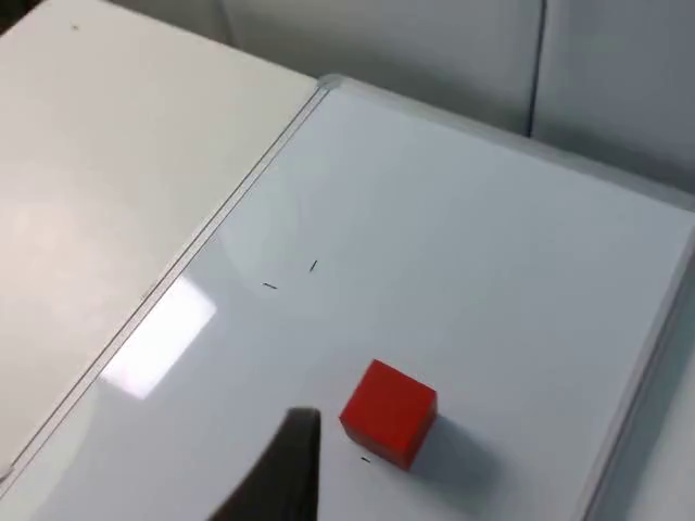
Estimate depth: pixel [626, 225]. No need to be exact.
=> Depth: 54 cm.
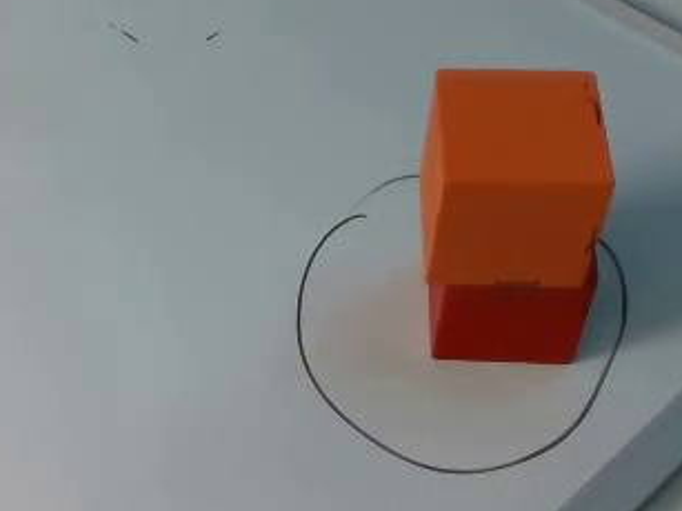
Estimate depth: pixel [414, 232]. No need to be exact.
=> Depth: 52 cm.
